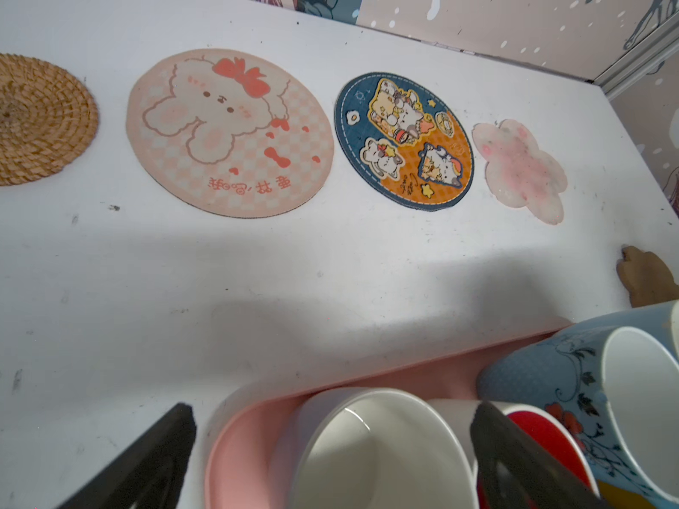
Taken left-right from the claw, the lavender mug near <376, 458> is located 3.0 centimeters right.
To be aimed dead at the lavender mug near <376, 458>, I should move in my camera view down.
To be level with the lavender mug near <376, 458>, the gripper must still advance 5.2 centimeters.
